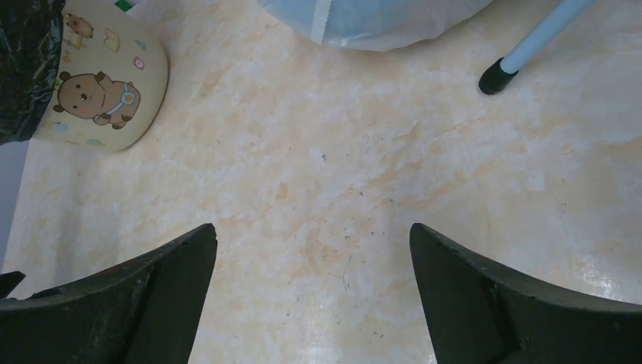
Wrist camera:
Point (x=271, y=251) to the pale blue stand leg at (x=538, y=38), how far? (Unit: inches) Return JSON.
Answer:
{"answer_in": 11}
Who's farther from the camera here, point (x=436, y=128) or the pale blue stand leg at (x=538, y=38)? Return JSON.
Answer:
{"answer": "point (x=436, y=128)"}
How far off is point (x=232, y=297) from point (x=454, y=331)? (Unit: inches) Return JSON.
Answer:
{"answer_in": 11}
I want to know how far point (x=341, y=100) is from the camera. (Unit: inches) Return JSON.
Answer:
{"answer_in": 13}
